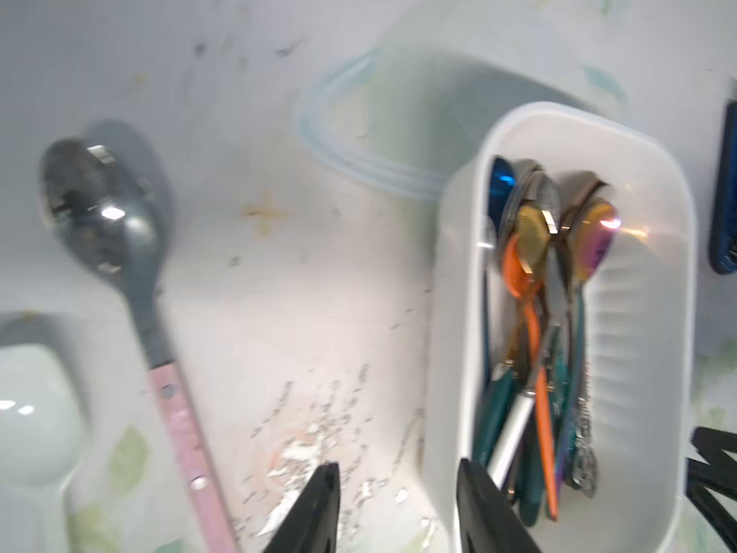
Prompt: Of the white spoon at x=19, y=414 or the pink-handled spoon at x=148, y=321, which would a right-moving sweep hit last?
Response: the pink-handled spoon

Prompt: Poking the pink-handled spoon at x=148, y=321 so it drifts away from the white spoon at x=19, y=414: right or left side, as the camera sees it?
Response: left

